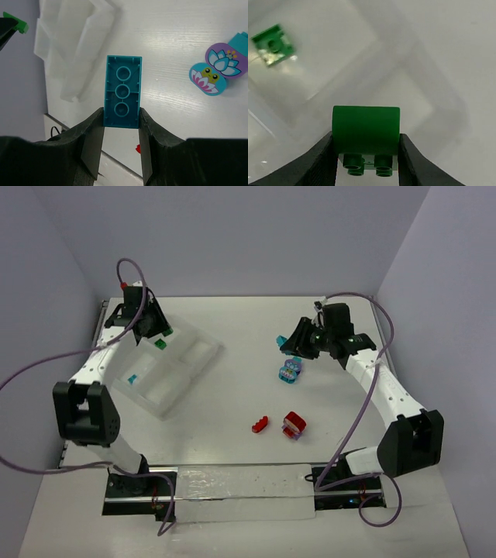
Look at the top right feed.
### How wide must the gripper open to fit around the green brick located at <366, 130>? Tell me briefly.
Approximately 0.030 metres.

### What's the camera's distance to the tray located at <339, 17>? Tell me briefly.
Depth: 0.319 metres.

